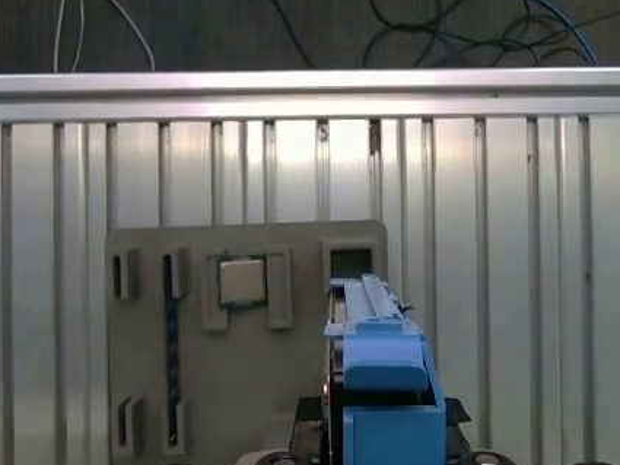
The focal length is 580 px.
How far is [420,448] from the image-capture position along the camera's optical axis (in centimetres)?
11.7

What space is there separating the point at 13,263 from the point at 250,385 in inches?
7.95

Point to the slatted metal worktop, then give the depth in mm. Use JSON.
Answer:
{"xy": [603, 325], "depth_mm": 434}

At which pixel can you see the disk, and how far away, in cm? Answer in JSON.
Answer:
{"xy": [388, 464], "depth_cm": 11.7}

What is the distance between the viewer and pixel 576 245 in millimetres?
434

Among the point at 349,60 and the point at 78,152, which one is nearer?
the point at 78,152

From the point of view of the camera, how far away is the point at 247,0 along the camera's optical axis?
1269mm

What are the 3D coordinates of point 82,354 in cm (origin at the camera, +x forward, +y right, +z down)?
(45.0, -17.1, 9.2)

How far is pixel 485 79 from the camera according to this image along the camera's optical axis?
0.429 metres

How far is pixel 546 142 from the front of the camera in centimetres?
43.1

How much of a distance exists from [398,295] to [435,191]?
83 millimetres

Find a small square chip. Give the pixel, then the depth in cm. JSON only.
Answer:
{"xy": [241, 282], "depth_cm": 42.5}

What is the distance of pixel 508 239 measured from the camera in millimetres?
435

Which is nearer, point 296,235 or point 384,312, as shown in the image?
point 384,312

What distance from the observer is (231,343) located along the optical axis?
43.5 cm

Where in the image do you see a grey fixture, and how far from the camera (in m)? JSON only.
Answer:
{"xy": [258, 388], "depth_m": 0.436}

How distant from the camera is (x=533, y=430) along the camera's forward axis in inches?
17.27

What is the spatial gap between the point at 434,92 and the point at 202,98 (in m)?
0.178

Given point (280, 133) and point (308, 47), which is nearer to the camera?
point (280, 133)

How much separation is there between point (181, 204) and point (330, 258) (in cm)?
12.6

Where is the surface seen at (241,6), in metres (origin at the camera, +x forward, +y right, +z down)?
(1.270, -0.152, -0.504)
